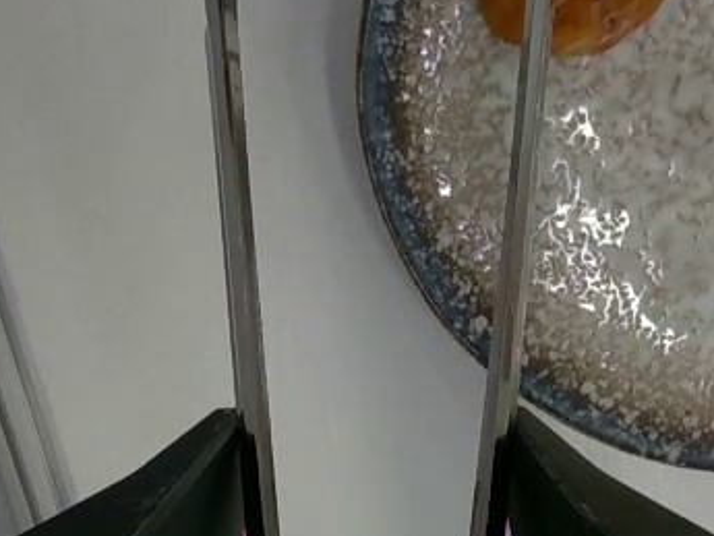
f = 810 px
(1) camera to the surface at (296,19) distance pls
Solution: 29.5 centimeters
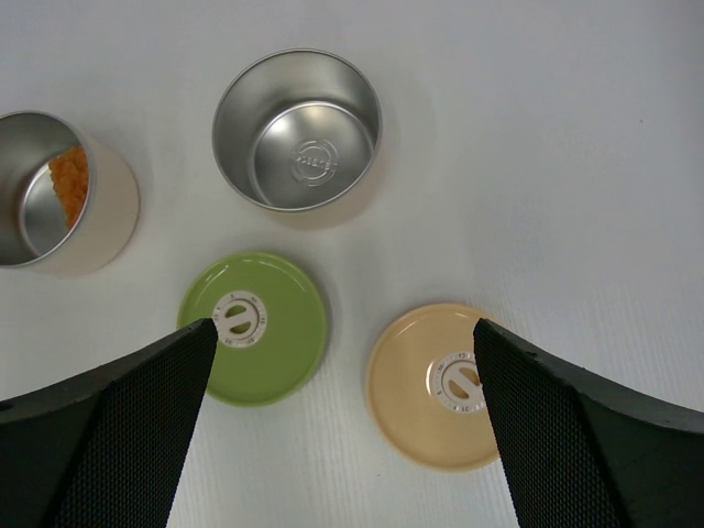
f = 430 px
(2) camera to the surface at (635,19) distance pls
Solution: 33.5 centimeters
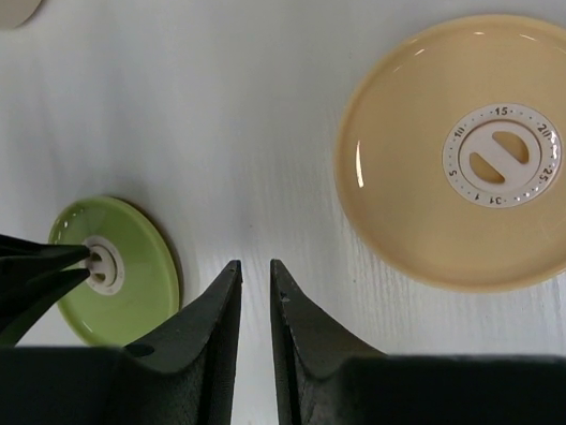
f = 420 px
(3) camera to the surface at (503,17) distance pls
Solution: 16.4 centimeters
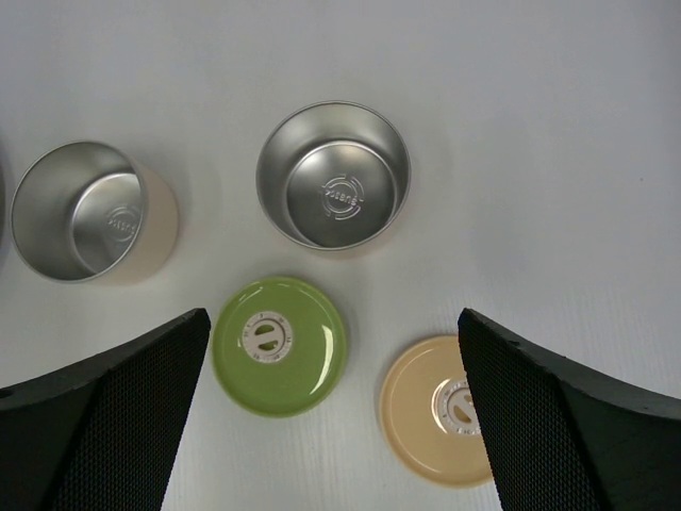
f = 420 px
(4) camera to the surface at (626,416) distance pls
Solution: 6.4 centimeters
